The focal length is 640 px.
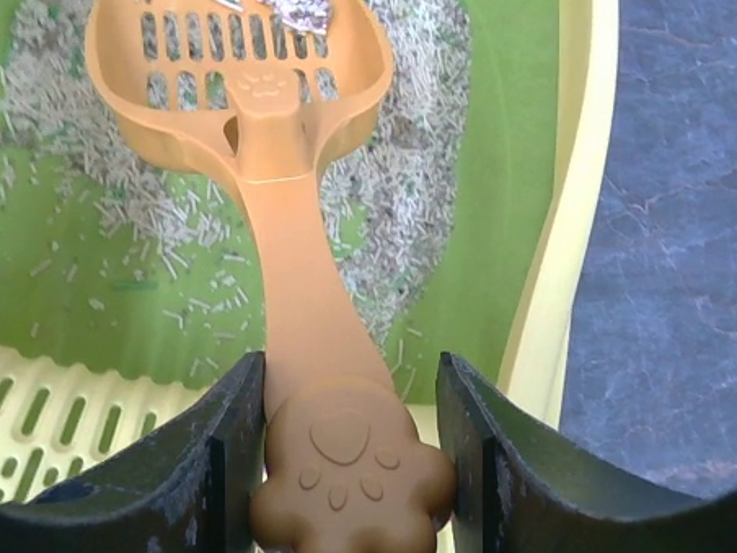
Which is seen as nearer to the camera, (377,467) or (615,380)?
(377,467)

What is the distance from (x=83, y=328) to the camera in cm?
29.2

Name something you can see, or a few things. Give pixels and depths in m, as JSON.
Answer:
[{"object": "orange slotted scoop", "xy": [273, 115], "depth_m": 0.161}]

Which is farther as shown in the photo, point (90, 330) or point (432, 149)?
point (432, 149)

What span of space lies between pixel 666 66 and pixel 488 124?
6.44 inches

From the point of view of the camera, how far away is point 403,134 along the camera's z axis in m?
0.352

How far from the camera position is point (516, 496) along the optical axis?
80mm

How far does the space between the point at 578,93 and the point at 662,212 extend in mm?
204

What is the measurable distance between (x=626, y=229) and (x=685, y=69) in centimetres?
13.1

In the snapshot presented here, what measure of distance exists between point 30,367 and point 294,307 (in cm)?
12.5

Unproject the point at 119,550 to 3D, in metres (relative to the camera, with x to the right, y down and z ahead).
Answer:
(-0.022, 0.024, 0.055)

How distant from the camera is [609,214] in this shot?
390mm

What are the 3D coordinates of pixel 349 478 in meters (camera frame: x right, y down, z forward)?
(-0.003, 0.037, 0.114)

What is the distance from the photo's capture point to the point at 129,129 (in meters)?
0.185

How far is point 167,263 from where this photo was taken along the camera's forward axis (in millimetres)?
307

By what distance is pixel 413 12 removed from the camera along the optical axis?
1.201ft

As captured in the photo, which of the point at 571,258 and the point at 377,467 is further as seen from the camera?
the point at 571,258

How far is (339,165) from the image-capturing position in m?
0.342
